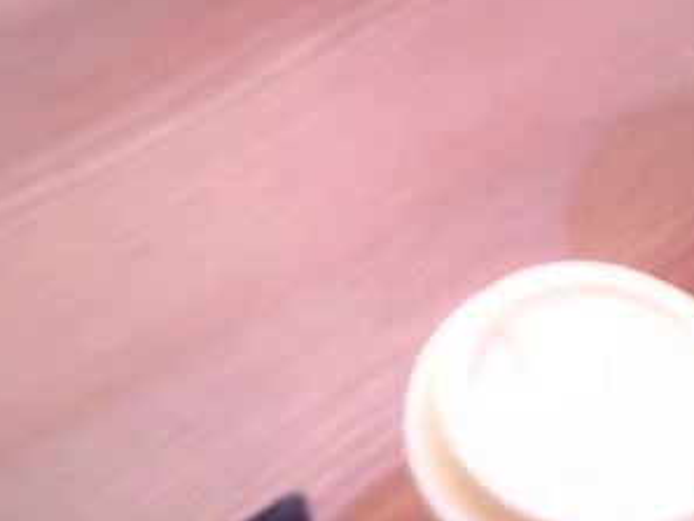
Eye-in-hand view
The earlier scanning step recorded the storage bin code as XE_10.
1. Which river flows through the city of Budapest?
The Danube
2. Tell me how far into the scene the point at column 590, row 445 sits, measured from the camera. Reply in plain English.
Maybe 97 mm.
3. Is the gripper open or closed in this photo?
It cannot be determined from this view
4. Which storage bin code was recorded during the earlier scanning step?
XE_10
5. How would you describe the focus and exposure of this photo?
The photo is blurry and overexposed in its brightest area.
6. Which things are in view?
A round white object, a wood-grained surface and a dark tip at the bottom edge
